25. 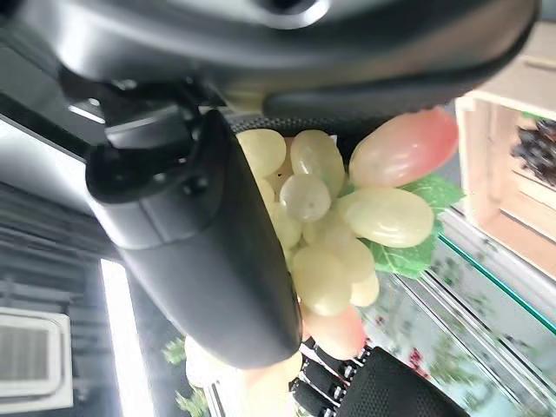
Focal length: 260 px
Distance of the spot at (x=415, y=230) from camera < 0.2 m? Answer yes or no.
yes
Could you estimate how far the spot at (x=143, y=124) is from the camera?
about 0.05 m
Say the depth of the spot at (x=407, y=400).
about 0.22 m
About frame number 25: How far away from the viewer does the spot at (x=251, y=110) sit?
about 0.06 m
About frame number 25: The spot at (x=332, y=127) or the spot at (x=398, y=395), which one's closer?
the spot at (x=332, y=127)
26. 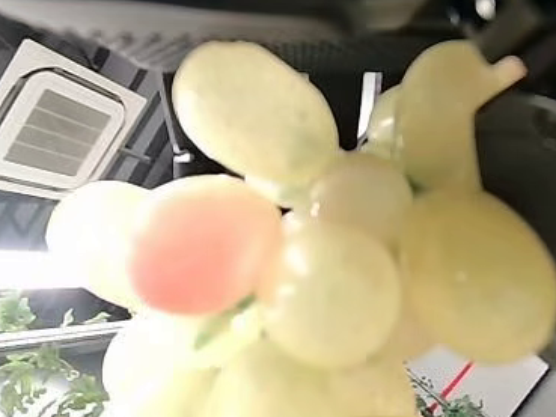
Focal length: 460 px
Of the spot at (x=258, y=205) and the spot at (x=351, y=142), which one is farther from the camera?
the spot at (x=351, y=142)
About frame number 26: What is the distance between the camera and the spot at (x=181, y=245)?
about 0.07 m
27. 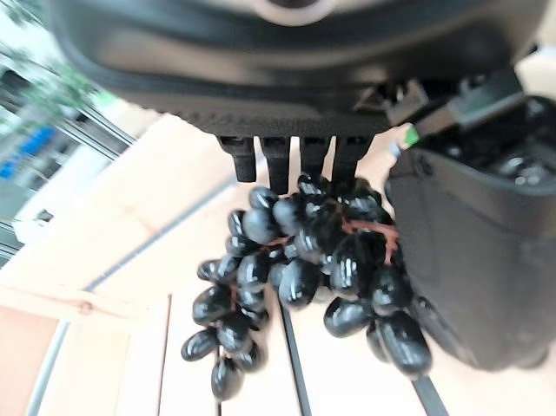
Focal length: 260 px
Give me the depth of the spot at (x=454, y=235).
about 0.08 m
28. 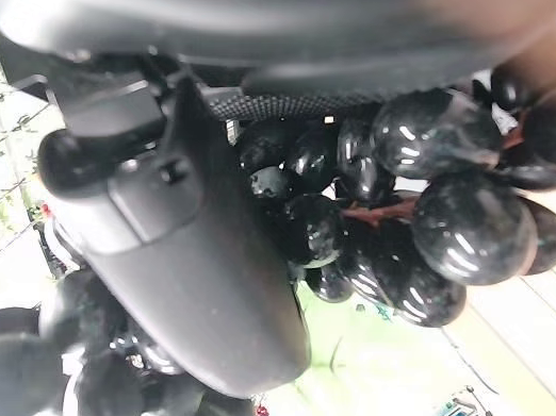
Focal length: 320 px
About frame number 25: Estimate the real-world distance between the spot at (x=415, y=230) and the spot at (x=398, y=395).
about 0.20 m
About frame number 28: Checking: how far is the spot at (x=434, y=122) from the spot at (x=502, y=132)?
about 0.02 m
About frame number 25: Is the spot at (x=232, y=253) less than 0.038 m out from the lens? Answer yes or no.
no
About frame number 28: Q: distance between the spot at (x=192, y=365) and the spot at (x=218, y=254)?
about 0.03 m
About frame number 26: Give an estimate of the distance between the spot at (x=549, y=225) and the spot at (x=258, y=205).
about 0.05 m
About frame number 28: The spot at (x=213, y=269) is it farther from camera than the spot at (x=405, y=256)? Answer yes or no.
no
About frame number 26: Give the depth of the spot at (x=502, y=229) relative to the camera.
about 0.07 m
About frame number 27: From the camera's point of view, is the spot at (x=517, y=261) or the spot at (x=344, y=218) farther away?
the spot at (x=344, y=218)
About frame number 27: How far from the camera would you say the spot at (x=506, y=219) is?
about 0.07 m
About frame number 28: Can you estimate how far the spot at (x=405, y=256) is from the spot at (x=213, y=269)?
about 0.05 m
